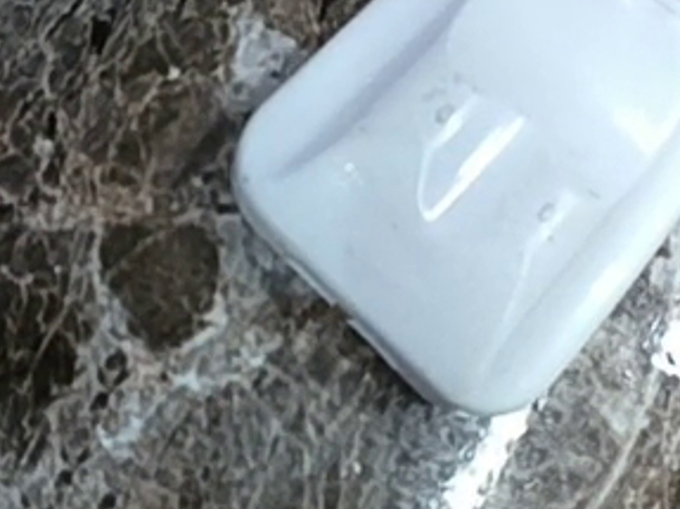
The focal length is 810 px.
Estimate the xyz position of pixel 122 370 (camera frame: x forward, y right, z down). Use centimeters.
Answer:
(10.2, -2.8, 1.5)

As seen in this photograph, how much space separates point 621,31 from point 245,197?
0.051 meters

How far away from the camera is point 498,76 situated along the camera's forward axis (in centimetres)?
9.2

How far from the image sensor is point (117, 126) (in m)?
0.106

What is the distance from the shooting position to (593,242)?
0.092 metres

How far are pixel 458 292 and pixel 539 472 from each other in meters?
0.035

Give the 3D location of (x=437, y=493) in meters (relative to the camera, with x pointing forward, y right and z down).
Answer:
(0.106, 0.014, 0.032)

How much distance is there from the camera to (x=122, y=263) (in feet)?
0.340

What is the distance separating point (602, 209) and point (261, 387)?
48 mm

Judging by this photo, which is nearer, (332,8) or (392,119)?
(392,119)

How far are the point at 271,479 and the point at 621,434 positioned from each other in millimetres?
50

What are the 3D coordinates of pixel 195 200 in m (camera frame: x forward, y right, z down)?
(0.106, -0.019, -0.007)

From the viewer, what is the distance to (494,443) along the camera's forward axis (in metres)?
0.108

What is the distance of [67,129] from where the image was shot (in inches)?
4.12

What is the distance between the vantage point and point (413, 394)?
4.23 inches

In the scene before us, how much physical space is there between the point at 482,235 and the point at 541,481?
0.132ft

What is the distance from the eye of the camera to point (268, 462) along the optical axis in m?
0.104

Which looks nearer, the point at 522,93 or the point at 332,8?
the point at 522,93

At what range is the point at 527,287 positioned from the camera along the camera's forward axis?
91mm
